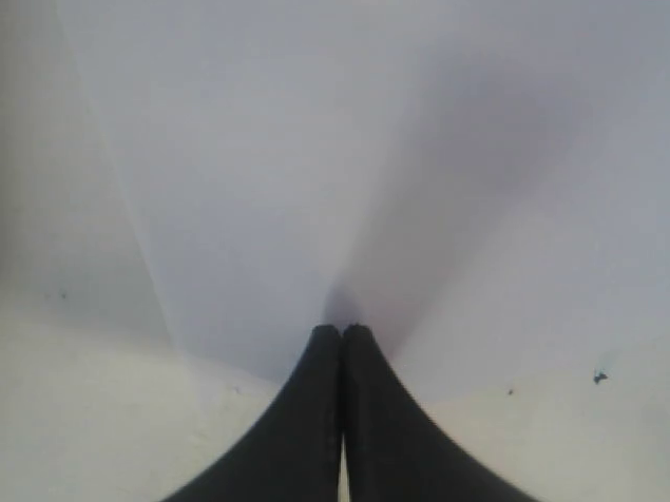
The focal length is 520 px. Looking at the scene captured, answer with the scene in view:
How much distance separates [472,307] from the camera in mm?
126

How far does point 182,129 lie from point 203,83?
0.42 inches

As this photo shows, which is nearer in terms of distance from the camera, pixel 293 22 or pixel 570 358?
pixel 293 22

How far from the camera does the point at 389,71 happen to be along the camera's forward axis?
113mm

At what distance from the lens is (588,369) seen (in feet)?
0.430

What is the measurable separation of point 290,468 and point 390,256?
0.063 meters

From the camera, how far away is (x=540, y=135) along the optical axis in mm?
119

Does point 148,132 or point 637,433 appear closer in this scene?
point 148,132

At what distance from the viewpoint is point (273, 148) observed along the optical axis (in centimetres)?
11.5

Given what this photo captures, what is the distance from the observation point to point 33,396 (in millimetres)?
122

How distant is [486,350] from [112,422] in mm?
90

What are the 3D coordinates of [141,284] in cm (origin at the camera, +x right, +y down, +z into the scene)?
(-4.4, 0.7, 11.9)

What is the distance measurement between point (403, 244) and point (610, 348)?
0.058 m

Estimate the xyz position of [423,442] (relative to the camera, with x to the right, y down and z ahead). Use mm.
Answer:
(12, 26, 74)

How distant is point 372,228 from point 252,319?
3.5cm

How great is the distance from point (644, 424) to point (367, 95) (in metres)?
0.108

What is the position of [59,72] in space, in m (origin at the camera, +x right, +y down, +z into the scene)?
(-0.058, -0.037, 0.108)

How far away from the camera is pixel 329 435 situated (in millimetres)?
77

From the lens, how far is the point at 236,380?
12.5 cm

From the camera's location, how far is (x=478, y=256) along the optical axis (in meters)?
0.123
